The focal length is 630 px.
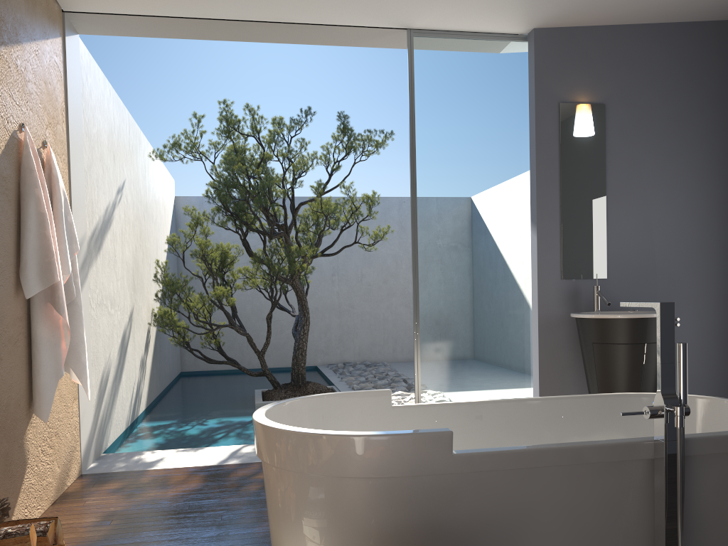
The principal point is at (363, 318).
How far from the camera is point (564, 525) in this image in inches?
80.3

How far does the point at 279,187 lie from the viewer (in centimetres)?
670

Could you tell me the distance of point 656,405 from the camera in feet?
6.65

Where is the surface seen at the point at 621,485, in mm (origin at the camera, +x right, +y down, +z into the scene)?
(842, 546, 2060)

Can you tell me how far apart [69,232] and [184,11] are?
1.65 meters

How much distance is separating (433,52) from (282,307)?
156 inches

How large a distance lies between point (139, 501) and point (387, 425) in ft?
5.49

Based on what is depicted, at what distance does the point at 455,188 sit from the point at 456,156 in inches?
8.8

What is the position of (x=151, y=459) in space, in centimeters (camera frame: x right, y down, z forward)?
(-151, 101, 449)

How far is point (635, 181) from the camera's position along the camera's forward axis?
4653 millimetres

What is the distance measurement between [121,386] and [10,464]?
2.54 metres

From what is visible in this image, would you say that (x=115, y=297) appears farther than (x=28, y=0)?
Yes

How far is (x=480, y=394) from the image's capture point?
4.62 meters

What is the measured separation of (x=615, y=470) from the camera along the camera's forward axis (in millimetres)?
2049

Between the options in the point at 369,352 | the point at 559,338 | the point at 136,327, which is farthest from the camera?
the point at 369,352

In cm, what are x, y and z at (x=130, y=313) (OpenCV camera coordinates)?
(-221, -4, 596)

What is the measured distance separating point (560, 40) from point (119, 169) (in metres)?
3.85

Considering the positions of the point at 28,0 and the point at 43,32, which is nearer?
the point at 28,0

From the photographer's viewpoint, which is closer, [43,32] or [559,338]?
[43,32]

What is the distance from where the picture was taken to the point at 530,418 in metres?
2.88

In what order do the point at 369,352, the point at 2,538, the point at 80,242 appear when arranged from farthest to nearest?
the point at 369,352
the point at 80,242
the point at 2,538

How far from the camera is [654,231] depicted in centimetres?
469

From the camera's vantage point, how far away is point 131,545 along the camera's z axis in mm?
2912
